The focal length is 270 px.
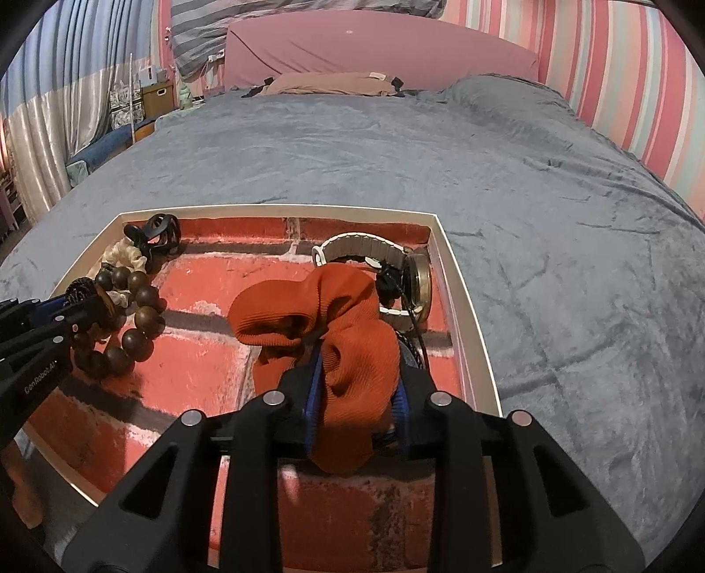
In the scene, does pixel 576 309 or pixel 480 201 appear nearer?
pixel 576 309

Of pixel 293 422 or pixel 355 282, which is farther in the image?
pixel 355 282

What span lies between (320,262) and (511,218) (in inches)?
10.24

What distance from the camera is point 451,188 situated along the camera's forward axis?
1.099 feet

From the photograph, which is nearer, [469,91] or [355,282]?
[355,282]

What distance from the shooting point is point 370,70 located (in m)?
1.206

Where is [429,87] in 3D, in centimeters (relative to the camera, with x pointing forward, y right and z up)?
(122.6, 44.1, 109.9)

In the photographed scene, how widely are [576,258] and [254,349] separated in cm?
34.2

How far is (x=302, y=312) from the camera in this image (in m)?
0.109

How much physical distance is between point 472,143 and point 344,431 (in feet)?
2.186

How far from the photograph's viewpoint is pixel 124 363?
12.4cm

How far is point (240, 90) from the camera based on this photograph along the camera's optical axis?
113.9 centimetres

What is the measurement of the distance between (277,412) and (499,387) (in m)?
0.138

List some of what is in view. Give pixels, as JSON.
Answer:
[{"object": "orange ribbed scrunchie", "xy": [339, 326]}]

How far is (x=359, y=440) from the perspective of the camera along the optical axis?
0.086 m

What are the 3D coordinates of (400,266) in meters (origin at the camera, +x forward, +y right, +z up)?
(0.173, 0.031, 0.009)

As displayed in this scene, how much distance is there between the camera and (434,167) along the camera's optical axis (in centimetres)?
38.5

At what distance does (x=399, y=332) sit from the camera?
0.152 m
